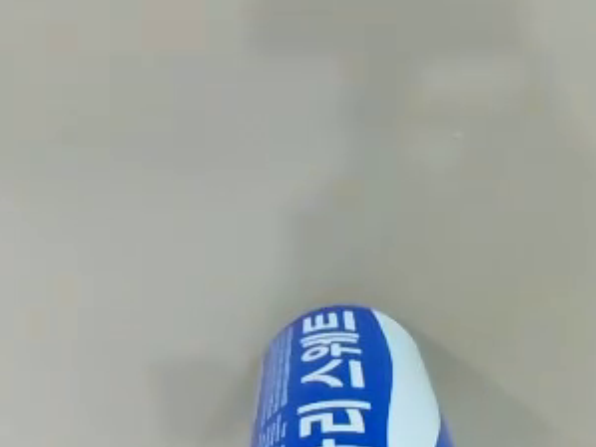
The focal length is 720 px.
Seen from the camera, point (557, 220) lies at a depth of 216 millimeters.
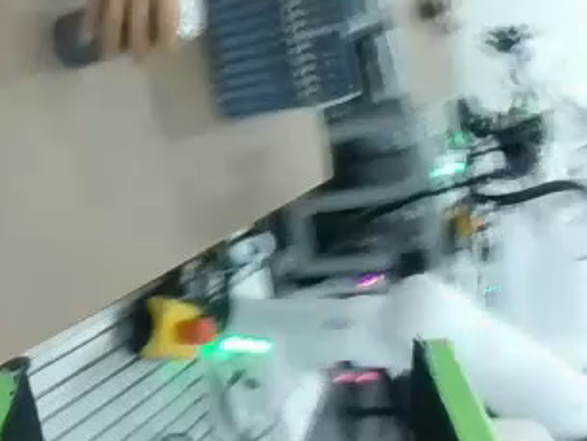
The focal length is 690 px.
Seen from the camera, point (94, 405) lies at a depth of 840 millimeters.
